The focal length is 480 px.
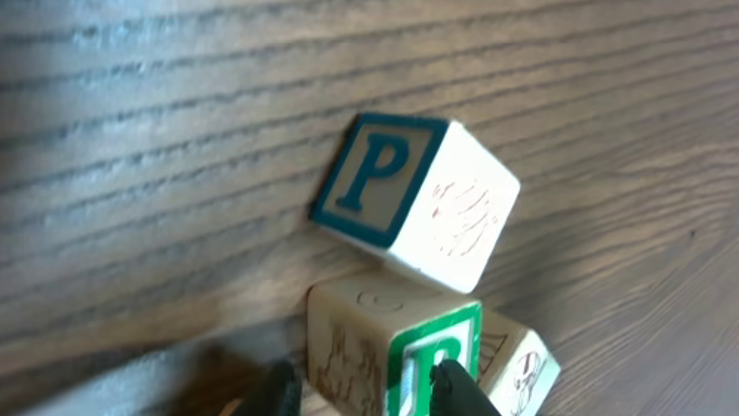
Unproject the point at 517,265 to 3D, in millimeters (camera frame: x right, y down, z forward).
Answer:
(54, 21, 176)

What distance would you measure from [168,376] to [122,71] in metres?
0.06

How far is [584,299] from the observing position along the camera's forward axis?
21.6 centimetres

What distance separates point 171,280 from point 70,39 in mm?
47

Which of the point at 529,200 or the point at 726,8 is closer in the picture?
the point at 529,200

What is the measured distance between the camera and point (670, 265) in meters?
0.28

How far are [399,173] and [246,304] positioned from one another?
0.04 m

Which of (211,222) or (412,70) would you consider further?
(412,70)

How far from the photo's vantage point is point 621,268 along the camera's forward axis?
23.4cm

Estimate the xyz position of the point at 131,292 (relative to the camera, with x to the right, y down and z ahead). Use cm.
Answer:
(-4.6, 1.6, 9.1)

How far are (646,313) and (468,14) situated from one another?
216 mm

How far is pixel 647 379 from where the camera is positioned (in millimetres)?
295

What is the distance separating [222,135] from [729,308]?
43.0 centimetres

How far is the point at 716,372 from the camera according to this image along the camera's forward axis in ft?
1.30

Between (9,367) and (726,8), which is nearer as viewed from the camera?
(9,367)

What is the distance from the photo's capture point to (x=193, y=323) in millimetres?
101

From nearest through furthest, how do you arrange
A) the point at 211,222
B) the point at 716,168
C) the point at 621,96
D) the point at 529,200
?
the point at 211,222 → the point at 529,200 → the point at 621,96 → the point at 716,168

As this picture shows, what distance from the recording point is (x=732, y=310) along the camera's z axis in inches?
15.22

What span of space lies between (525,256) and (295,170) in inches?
4.09

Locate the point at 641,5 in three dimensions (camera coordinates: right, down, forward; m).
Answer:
(0.108, -0.081, 0.194)

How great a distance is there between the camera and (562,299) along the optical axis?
0.666 ft

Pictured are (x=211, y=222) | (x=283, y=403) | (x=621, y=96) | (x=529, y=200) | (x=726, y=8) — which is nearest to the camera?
(x=283, y=403)

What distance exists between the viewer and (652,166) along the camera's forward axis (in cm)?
23.2
